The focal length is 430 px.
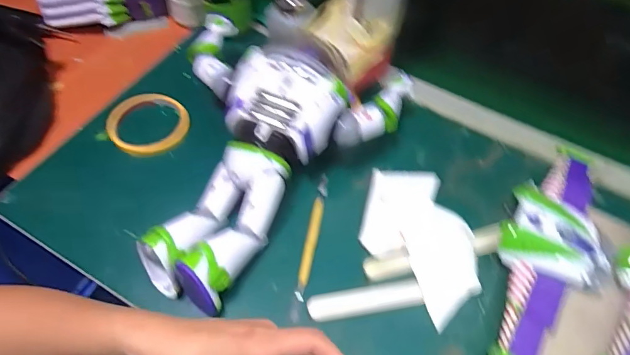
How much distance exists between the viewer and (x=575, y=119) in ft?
3.680

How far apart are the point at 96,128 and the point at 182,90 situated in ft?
0.376

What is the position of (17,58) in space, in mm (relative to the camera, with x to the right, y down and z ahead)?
(-366, -147, 525)

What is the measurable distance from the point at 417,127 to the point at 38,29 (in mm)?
537

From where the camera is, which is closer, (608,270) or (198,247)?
(198,247)

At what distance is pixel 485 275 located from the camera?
1.461 feet

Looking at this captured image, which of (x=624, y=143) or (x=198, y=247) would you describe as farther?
(x=624, y=143)

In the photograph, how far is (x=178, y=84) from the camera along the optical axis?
56.6 centimetres

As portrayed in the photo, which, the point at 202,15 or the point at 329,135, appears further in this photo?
the point at 202,15

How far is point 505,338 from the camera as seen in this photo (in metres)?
0.398

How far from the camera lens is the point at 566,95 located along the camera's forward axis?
1071 millimetres

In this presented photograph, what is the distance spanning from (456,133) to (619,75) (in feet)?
2.382

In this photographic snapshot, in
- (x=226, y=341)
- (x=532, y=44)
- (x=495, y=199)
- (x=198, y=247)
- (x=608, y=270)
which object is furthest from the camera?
(x=532, y=44)

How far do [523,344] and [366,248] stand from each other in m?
0.171

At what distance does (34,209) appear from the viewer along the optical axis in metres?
0.451

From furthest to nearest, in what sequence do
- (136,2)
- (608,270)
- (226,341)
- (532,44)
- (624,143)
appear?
(624,143) → (532,44) → (136,2) → (608,270) → (226,341)

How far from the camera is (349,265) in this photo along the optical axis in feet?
1.452

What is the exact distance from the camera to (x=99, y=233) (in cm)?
43.6

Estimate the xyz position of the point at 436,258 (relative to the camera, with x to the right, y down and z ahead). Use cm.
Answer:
(12.9, 8.6, 45.3)

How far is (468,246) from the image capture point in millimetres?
462

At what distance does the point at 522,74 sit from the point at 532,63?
36 millimetres

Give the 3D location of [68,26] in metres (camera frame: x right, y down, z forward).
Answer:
(-0.349, -0.214, 0.602)

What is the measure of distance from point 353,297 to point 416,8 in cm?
70.9
